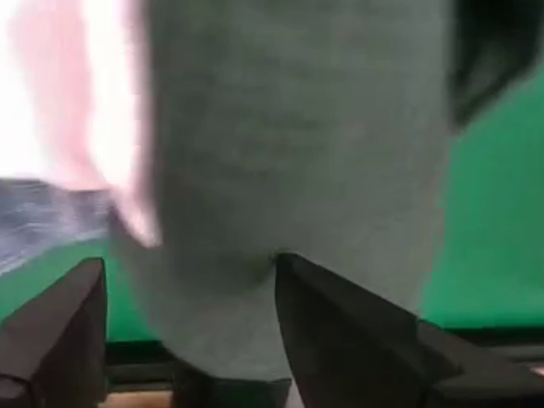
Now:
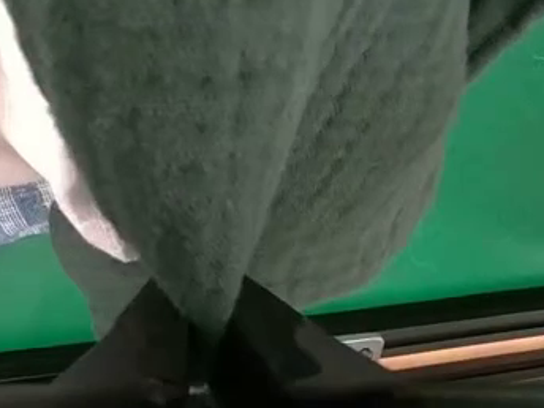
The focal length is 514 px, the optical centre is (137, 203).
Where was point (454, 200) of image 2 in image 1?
[455, 237]
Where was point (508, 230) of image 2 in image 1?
[504, 269]
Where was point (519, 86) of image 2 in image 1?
[515, 140]
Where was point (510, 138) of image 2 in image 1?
[506, 185]
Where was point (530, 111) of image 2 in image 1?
[525, 163]
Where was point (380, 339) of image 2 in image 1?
hidden
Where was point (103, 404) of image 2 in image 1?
on the gripper
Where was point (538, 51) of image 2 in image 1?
[532, 111]
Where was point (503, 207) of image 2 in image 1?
[500, 248]
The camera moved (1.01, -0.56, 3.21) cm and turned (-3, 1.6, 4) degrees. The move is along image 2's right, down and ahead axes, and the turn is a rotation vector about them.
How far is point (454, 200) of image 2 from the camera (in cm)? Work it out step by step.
Match in image 1: (455, 237)
Lens distortion: small
Corrected for the turn = (455, 237) rotated by (3, -1.6, -4) degrees = (436, 188)
Disparity in x = 436 - 454 = -18 px
Pixels from centre = 436 - 137 = 299 px
Depth = (focal length * move right - pixels from centre * move ahead) / disparity = (514 * 1.01 - 299 * 3.21) / (-18) = (519.14 - 959.79) / (-18) = -440.65 / (-18) = 24.5 cm
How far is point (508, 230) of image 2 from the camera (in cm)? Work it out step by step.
Match in image 1: (504, 269)
Lens distortion: too large to triangulate
Depth: about 25.6 cm
